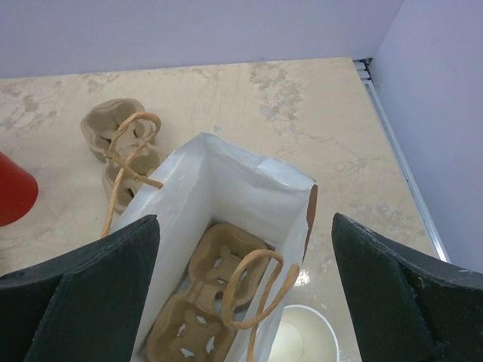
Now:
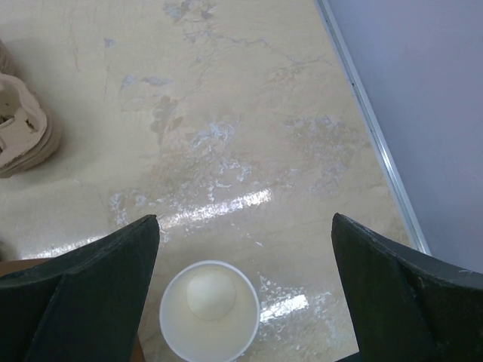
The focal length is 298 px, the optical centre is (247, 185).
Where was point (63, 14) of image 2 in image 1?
[187, 107]
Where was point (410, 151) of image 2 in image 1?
[461, 243]
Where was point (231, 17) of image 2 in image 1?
[310, 120]
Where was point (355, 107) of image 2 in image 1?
[410, 199]
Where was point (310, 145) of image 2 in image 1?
[371, 227]
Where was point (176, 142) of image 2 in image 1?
hidden
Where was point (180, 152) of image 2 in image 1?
hidden
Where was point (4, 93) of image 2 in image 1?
[148, 157]
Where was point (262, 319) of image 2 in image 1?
out of view
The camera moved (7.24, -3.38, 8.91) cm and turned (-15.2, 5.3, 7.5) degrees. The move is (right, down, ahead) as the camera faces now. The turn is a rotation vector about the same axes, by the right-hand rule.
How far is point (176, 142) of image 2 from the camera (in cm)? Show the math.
In image 1: hidden, so can't triangulate
Estimated depth ~ 42.0 cm
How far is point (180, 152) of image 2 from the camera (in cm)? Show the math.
In image 1: hidden, so can't triangulate
Estimated depth ~ 41.7 cm
